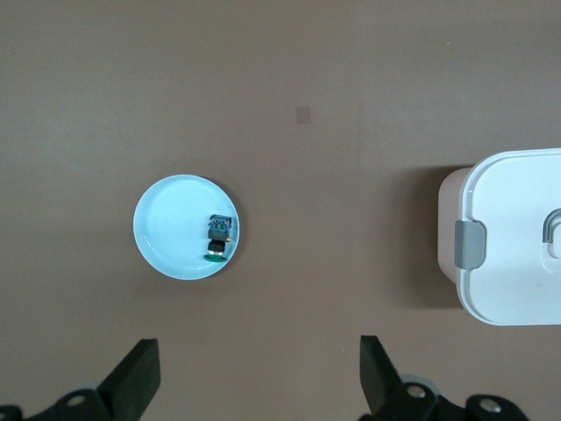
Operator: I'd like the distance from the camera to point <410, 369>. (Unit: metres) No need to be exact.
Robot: 0.63 m
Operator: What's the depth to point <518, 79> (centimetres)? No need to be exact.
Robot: 56 cm
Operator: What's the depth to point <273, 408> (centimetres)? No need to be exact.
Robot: 65 cm
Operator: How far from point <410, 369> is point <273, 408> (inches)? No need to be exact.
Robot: 11 in
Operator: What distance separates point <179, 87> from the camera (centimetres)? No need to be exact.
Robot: 57 cm
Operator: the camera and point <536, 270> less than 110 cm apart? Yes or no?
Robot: yes
